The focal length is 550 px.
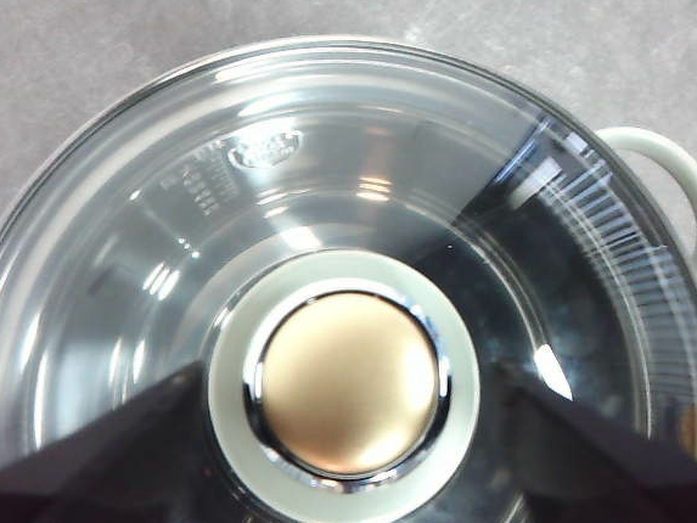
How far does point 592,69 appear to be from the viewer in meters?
0.36

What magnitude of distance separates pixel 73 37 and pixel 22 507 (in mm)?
361

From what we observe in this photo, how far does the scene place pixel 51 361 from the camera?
145 millimetres

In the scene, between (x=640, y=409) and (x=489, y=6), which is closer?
(x=640, y=409)

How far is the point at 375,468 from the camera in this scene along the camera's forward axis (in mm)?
100

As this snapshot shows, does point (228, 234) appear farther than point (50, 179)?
Yes

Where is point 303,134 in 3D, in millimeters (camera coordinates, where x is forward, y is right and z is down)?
(189, -15, -44)

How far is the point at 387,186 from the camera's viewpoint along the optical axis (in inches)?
6.82

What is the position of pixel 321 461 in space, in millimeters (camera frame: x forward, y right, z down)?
(102, -5, 37)

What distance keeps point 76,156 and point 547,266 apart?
0.15m

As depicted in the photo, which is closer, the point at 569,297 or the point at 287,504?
the point at 287,504

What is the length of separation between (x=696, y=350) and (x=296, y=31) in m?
0.30

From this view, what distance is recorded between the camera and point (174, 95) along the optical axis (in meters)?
0.18

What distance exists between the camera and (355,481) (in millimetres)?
101

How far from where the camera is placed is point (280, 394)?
11.0 cm

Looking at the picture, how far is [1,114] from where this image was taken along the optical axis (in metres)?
0.34
